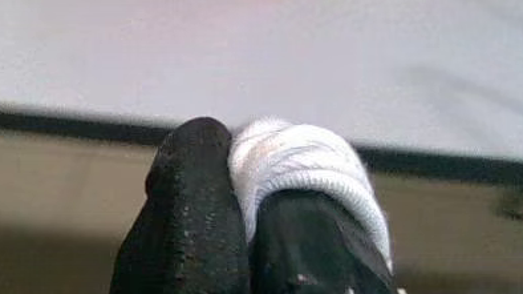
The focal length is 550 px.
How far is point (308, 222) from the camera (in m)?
0.065
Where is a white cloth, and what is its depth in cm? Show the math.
Pixel: (278, 156)
Opposite edges: (230, 173), (376, 201)
Apparent size = √((376 - 230)² + (201 - 173)²) = 149 px
Physical size ≈ 2.0 cm
Distance = focal length · physical size / apparent size = 550 · 2.0 / 149 = 7.4 cm
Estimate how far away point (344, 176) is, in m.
0.071
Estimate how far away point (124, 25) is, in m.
0.345
